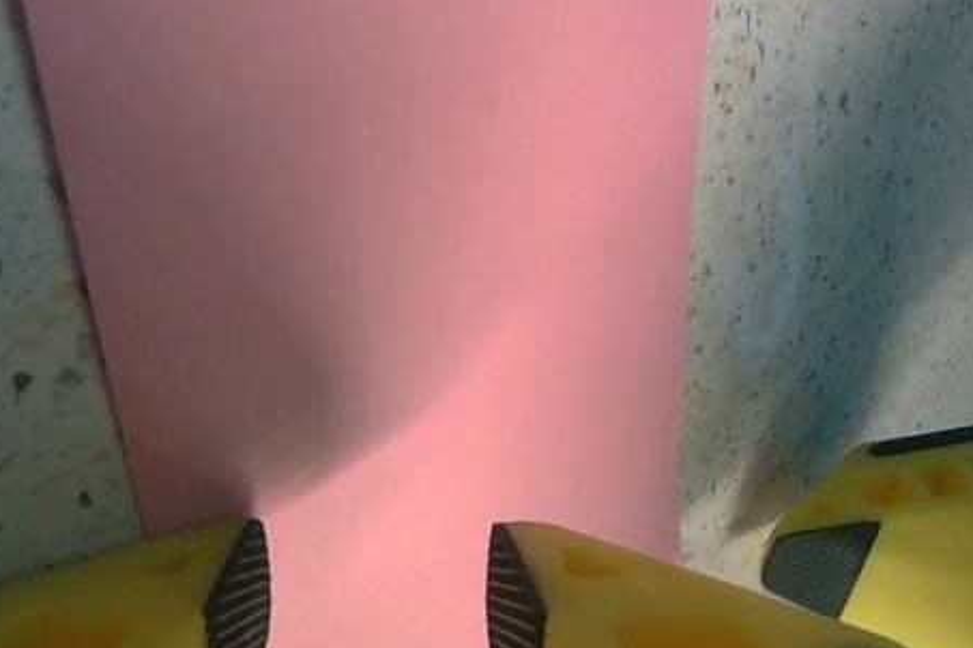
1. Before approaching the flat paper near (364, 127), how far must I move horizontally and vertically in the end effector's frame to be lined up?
Left 0.1in / up 1.8in
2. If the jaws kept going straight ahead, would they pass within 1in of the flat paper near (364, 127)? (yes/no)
No
